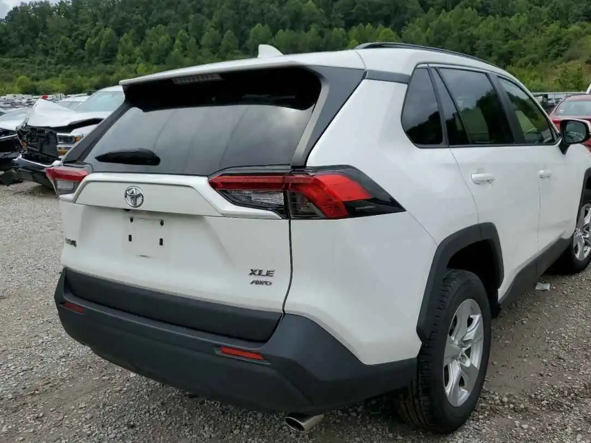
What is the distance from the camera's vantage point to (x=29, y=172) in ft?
29.4

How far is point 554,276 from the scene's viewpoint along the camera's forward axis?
4774 mm

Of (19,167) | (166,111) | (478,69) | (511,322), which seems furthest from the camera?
(19,167)

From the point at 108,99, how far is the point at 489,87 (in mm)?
8676

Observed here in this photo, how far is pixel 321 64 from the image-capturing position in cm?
215

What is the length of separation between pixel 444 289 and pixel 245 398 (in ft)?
3.22

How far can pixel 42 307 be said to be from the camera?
180 inches

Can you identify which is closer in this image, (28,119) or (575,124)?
(575,124)

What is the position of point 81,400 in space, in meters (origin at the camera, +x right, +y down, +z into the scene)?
(-1.21, 1.02, 3.12)

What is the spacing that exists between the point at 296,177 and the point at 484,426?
1658 millimetres

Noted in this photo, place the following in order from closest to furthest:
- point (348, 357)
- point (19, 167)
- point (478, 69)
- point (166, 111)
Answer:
point (348, 357)
point (166, 111)
point (478, 69)
point (19, 167)

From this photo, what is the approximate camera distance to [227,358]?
201 centimetres

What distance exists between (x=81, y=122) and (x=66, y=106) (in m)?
3.27

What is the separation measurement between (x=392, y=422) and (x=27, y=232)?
609 centimetres

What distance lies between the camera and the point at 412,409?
2399 millimetres

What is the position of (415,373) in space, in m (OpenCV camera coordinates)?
(0.49, 0.62, 2.22)

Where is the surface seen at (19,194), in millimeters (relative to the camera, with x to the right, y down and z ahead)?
(-5082, -501, 10280)

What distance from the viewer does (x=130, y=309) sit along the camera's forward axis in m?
2.36

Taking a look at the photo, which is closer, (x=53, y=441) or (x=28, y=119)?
(x=53, y=441)

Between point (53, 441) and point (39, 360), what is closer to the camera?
point (53, 441)

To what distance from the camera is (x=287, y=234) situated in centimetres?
194

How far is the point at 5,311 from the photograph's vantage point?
4.53 metres

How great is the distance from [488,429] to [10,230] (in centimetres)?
679
